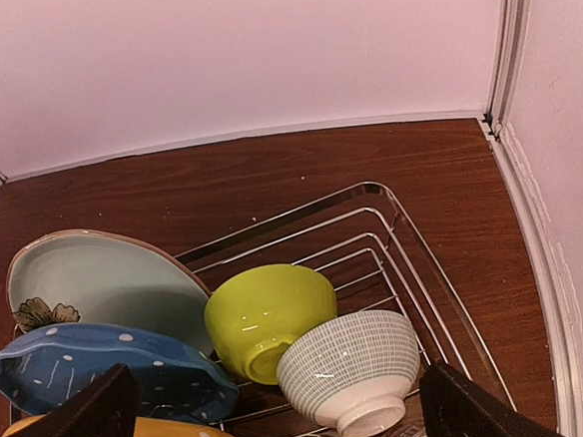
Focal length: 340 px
1. Quick one: is the blue dotted plate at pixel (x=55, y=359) leftward of the tool tip? (Y/N)
Y
2. How far ahead of the fingertips is the dish rack at pixel (x=354, y=234), measured along the gripper's pointing direction? No need to be exact.
27 centimeters
3. In this picture, the dish rack at pixel (x=354, y=234) is left of the gripper or right?
right
4. Tell me the distance from the viewpoint to the white bowl at pixel (x=347, y=373). No need to be exact.
19 centimeters
5. Given the gripper's current pointing direction, how far ahead of the fingertips is the yellow-green bowl at pixel (x=264, y=308)? No need to be exact.
12 centimeters
6. Sighting down the gripper, is the yellow-green bowl at pixel (x=264, y=308) within 4 centimeters of that line? (Y/N)
N
